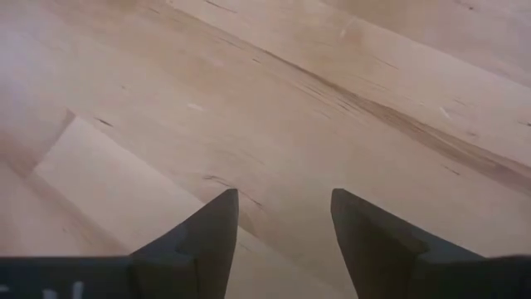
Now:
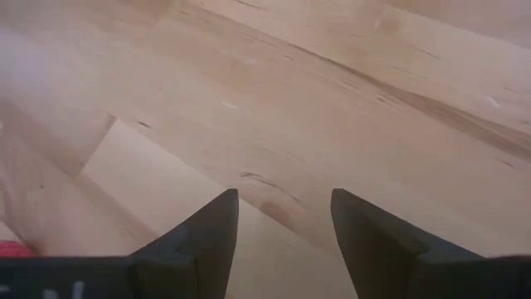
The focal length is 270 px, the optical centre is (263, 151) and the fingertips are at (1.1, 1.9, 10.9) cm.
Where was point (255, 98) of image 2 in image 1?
[221, 101]
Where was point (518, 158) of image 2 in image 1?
[463, 166]
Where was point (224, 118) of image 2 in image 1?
[188, 120]
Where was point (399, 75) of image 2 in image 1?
[360, 84]
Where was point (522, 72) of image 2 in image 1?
[470, 87]
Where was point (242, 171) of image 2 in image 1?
[205, 174]
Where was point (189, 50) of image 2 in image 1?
[157, 49]
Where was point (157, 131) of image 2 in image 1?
[119, 131]
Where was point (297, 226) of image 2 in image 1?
[257, 229]
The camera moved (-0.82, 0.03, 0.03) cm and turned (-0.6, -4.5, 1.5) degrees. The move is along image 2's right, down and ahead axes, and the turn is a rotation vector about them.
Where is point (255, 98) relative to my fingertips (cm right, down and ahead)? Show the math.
Match in image 1: (221, 101)
Lens distortion: small
With the camera's turn undone = (221, 101) rotated by (0.6, 4.5, -1.5) degrees = (241, 99)
Disparity in x = 241 − 255 = -14 px
Pixels from centre = 241 − 263 = -22 px
Depth = (focal length × move right − pixels from centre × move ahead) / disparity = (270 × (-0.82) − (-22) × 0.03) / (-14) = (-221.4 − (-0.66)) / (-14) = -220.74 / (-14) = 15.8 cm
Right of the camera = (x − centre x) × depth / focal length = (255 − 263) × 15.8 / 270 = -0.5 cm
Down from the camera = (y − centre y) × depth / focal length = (98 − 151) × 15.8 / 270 = -3.1 cm
Offset = (right, down, depth) − fingertips = (-0.5, -3.1, 15.8) − (1.1, 1.9, 10.9) = (-1.6, -5.0, 4.9) cm
Is that point where the fingertips would close? no
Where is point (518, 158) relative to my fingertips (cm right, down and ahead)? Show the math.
Match in image 1: (463, 166)
Lens distortion: small
With the camera's turn undone = (463, 166) rotated by (0.6, 4.5, -1.5) degrees = (498, 158)
Disparity in x = 498 − 518 = -20 px
Pixels from centre = 498 − 263 = 235 px
Depth = (focal length × move right − pixels from centre × move ahead) / disparity = (270 × (-0.82) − 235 × 0.03) / (-20) = (-221.4 − 7.05) / (-20) = -228.45 / (-20) = 11.4 cm
Right of the camera = (x − centre x) × depth / focal length = (518 − 263) × 11.4 / 270 = 10.8 cm
Down from the camera = (y − centre y) × depth / focal length = (158 − 151) × 11.4 / 270 = 0.3 cm
Offset = (right, down, depth) − fingertips = (10.8, 0.3, 11.4) − (1.1, 1.9, 10.9) = (9.7, -1.6, 0.5) cm
Is that point where the fingertips would close? no
